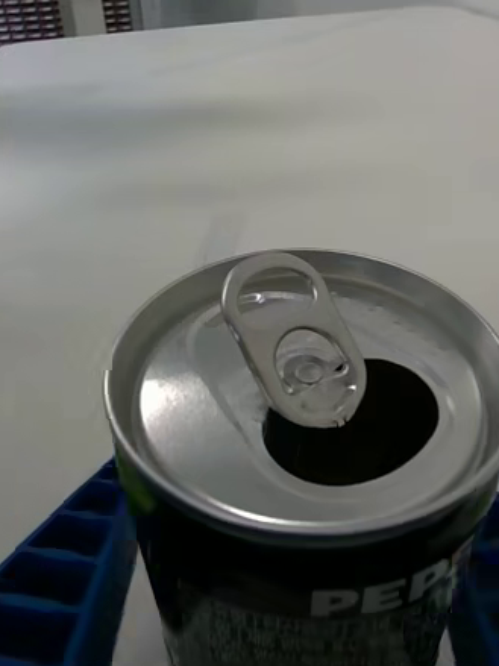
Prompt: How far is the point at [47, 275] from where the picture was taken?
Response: 11.1 inches

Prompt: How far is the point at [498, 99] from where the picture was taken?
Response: 18.4 inches

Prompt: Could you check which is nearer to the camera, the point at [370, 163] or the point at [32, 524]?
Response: the point at [32, 524]

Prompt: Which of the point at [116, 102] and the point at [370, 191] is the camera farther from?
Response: the point at [116, 102]

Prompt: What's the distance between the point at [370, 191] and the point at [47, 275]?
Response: 7.2 inches

